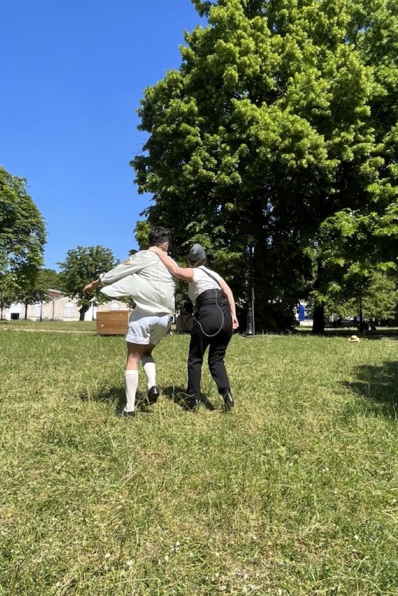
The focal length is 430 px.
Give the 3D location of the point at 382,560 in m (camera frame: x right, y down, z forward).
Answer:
(0.85, 1.21, 2.01)

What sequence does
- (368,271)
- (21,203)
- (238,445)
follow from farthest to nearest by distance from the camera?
(21,203) → (368,271) → (238,445)

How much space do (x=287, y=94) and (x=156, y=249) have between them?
55.8 feet

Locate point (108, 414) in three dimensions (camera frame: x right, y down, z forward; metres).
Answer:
(-0.89, 1.15, 4.24)

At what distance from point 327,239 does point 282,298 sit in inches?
150

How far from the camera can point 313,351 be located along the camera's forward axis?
10.3 meters

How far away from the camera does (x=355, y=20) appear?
22.4 m

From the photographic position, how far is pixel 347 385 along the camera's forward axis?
5.95 m

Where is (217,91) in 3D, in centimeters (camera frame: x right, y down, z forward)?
(82, -930, 1944)

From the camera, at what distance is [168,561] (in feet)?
6.59

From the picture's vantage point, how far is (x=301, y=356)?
9.08 meters

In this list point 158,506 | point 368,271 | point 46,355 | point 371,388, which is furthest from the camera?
point 368,271

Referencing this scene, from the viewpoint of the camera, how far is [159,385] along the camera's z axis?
5.78 metres

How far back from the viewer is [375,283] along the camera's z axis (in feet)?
97.3

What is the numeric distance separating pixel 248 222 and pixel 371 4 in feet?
42.5

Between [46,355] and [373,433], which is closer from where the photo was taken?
[373,433]

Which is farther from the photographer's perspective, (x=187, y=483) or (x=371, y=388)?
(x=371, y=388)

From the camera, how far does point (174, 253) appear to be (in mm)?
20169

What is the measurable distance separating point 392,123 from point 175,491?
71.2 feet

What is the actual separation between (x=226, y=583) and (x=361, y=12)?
26.7 metres

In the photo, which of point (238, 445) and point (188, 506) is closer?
point (188, 506)

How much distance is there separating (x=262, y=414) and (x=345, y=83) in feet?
57.7

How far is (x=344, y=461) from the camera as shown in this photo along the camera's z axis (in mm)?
3142
